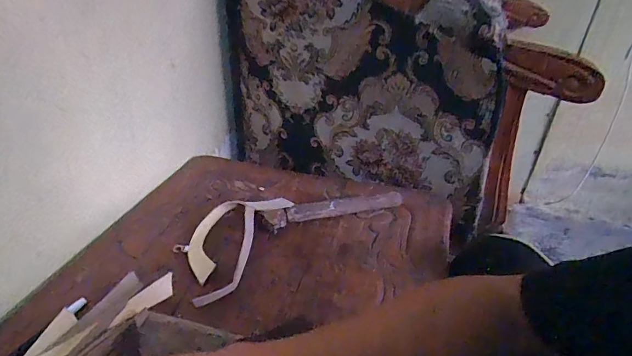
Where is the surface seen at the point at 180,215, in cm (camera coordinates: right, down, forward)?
(-19.9, 5.4, 60.2)

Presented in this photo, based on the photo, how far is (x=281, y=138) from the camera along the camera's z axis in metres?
0.776

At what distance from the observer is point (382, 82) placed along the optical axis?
2.102 feet

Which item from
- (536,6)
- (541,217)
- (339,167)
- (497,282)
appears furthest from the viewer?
(541,217)

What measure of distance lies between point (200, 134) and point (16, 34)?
38.0 cm

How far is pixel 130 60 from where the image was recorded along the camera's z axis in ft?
1.891

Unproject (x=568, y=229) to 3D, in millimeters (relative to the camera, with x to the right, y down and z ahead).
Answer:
(811, 167, 1318)

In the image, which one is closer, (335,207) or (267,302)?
(267,302)

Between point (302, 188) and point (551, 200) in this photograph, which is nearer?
point (302, 188)

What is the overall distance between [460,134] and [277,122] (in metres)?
0.324

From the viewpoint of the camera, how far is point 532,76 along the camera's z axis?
567 millimetres

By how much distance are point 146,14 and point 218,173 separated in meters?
0.266

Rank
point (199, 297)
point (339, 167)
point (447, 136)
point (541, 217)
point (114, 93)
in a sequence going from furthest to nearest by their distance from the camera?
point (541, 217) → point (339, 167) → point (447, 136) → point (114, 93) → point (199, 297)

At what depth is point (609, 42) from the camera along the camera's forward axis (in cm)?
114.1

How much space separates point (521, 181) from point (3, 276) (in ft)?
4.656

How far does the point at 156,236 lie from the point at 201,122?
0.294 meters

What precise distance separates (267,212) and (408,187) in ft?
0.846

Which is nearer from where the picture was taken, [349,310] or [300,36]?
[349,310]

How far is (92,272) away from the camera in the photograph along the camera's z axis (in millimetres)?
489

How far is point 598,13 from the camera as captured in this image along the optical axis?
1095 millimetres

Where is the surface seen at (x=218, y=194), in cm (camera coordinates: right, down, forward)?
(-15.6, 2.7, 65.4)

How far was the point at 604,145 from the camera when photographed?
4.047ft

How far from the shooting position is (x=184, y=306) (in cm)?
44.7
